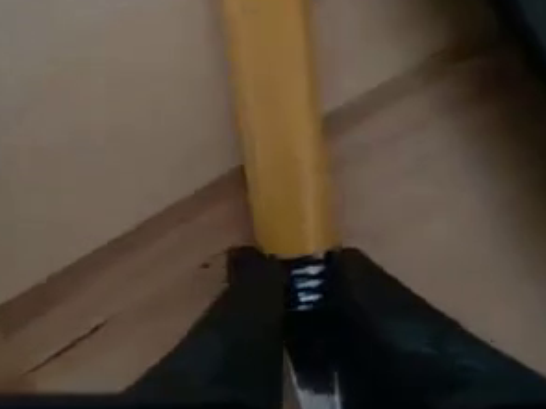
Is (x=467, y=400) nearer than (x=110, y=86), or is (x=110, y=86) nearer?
(x=467, y=400)

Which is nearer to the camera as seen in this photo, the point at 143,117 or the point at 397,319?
the point at 397,319

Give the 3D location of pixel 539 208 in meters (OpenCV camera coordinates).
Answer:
(0.048, 0.001, 0.110)

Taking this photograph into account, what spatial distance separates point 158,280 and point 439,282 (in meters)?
0.051

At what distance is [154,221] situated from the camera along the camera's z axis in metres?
0.109

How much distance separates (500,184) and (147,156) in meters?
0.064

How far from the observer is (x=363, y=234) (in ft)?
0.360

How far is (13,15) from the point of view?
0.347 feet

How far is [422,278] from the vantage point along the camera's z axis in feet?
0.363

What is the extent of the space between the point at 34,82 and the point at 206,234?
4.2 cm

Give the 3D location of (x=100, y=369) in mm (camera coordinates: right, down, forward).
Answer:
(-32, 30, 110)

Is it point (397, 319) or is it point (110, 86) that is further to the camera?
point (110, 86)

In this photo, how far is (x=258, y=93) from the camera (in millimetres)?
101

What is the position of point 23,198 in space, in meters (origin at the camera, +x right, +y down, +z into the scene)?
(-0.046, -0.001, 0.108)

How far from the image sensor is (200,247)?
109 mm

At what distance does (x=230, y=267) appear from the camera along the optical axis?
0.343 ft

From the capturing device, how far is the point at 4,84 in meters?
0.106

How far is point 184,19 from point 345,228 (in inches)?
1.88

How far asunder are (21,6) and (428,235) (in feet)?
0.278

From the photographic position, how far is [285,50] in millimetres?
100

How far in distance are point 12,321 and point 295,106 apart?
65mm
